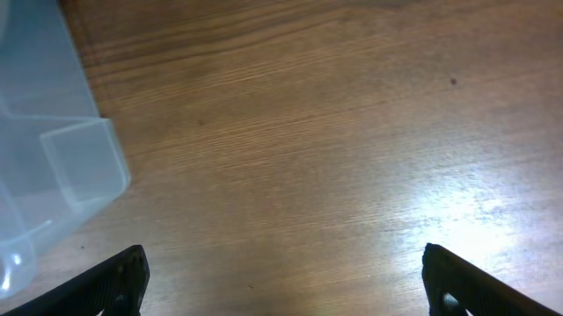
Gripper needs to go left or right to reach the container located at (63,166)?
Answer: left
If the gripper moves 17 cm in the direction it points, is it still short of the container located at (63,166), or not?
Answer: nope
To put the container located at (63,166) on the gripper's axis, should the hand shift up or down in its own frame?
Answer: down
